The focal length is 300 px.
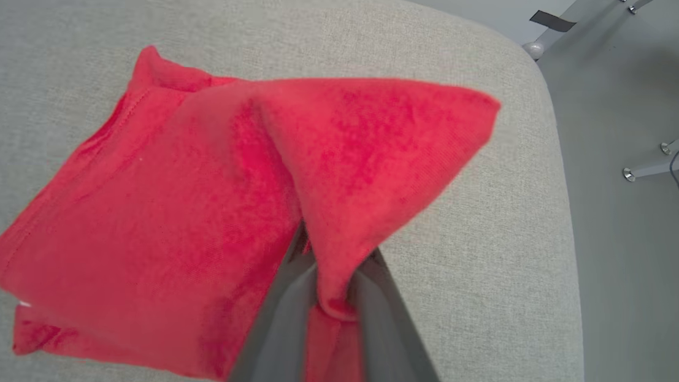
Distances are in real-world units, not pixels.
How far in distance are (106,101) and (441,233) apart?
260mm

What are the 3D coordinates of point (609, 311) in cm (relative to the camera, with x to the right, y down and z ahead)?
(72.0, 32.3, 82.4)

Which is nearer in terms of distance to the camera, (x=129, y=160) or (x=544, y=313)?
(x=129, y=160)

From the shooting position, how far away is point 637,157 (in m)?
1.15

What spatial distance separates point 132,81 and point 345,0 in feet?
0.70

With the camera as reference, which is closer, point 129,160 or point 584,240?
point 129,160

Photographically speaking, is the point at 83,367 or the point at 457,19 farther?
the point at 457,19

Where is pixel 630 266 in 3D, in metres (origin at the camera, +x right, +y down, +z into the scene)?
(0.886, 0.230, 0.942)

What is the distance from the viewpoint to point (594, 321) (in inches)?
30.86

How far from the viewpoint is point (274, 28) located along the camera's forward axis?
0.26m

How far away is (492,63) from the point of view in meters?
0.31

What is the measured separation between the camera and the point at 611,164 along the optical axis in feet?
3.66

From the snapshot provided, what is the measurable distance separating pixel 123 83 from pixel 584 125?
4.656 ft

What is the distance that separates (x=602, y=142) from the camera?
1.13 metres

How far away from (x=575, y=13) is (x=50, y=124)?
0.65 metres

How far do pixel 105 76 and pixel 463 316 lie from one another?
1.012 ft

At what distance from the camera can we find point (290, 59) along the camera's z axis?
0.25 m

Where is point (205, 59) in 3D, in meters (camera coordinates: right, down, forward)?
(-0.106, -0.104, 0.229)

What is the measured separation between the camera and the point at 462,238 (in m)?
0.23

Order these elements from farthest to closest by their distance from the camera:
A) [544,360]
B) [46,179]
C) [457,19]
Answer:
1. [457,19]
2. [544,360]
3. [46,179]

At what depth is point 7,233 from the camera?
0.482 ft

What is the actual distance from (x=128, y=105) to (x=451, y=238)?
0.24 metres

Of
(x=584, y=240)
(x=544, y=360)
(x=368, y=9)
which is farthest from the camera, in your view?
(x=584, y=240)
